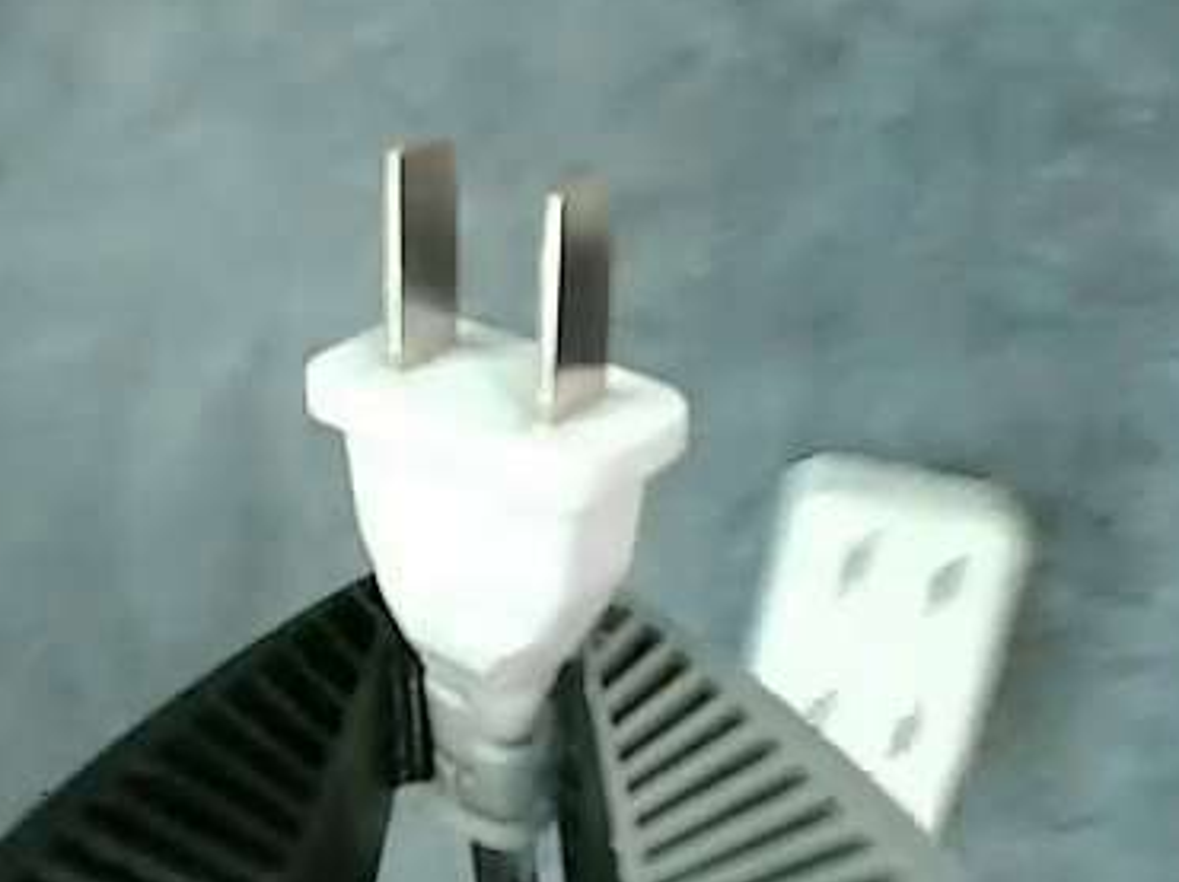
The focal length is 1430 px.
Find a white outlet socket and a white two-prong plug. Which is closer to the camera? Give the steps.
White outlet socket: at (887, 628), depth: about 19.0 cm
White two-prong plug: at (492, 463), depth: about 10.5 cm
Comparison: 10.5 < 19.0
Closer to the camera: white two-prong plug
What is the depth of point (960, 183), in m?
0.19
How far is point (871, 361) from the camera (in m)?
0.20
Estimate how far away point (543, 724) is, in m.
0.12
